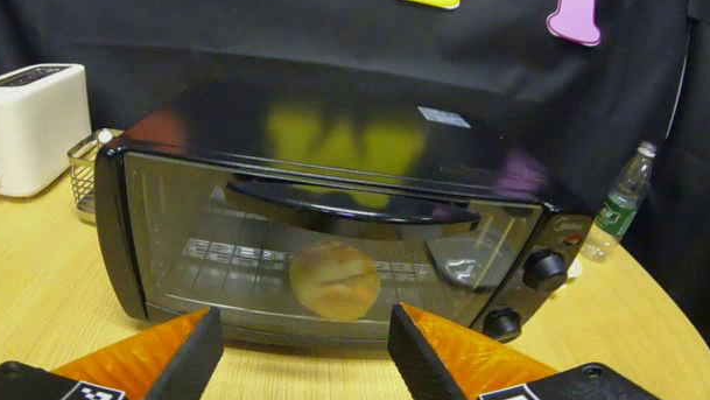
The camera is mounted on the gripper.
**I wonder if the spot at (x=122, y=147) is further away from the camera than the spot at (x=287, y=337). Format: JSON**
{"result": false}

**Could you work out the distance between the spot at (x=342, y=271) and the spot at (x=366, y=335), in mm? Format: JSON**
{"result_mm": 78}

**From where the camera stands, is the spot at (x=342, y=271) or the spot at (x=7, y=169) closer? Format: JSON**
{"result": "spot at (x=342, y=271)"}

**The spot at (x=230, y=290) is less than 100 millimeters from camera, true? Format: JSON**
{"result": false}

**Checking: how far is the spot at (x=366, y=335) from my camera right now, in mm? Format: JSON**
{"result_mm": 264}

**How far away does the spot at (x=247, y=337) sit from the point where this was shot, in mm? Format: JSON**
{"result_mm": 254}

